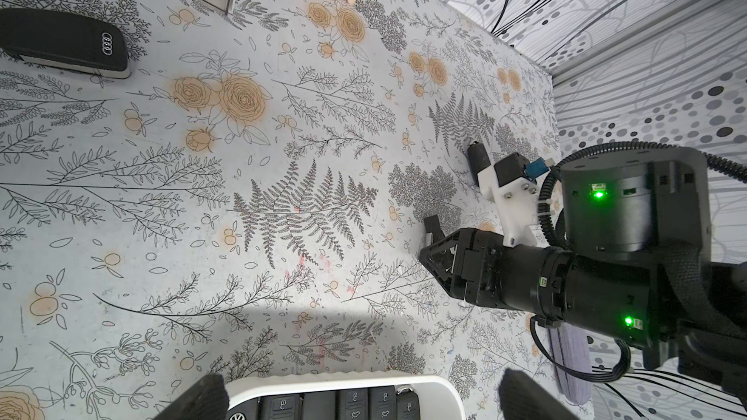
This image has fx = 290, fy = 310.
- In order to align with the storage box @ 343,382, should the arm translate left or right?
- left
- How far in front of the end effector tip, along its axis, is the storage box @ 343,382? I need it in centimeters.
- roughly 7.8cm
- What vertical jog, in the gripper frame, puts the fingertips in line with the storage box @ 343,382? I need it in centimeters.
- 10.9cm down
